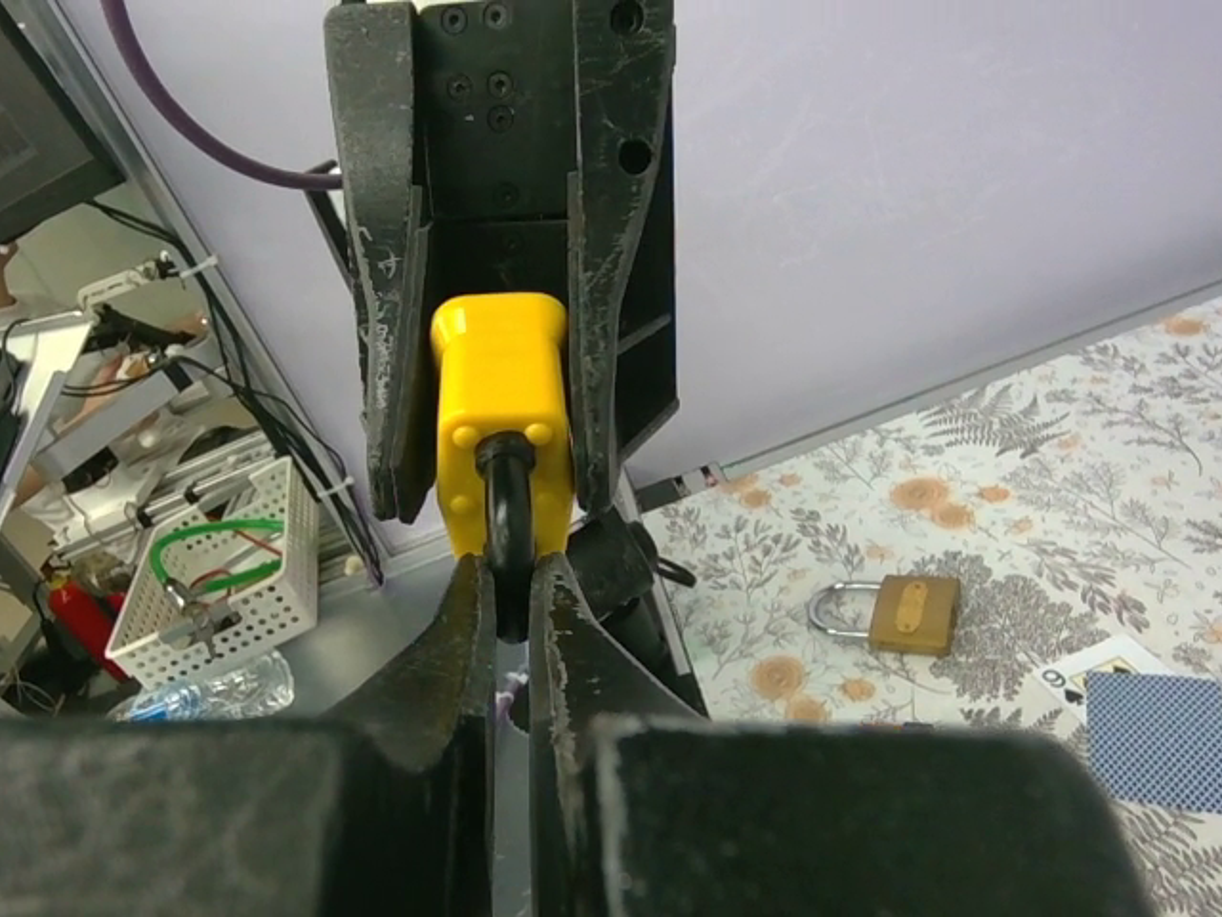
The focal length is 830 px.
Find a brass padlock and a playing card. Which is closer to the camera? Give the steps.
Brass padlock: pixel (913, 612), depth ≈ 56.2 cm
Playing card: pixel (1121, 658), depth ≈ 49.4 cm
Comparison: 49.4 < 56.2
Closer to the camera: playing card
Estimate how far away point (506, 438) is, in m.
0.14
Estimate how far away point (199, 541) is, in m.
1.06
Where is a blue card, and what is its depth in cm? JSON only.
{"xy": [1161, 730], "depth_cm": 45.1}
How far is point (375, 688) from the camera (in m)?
0.09
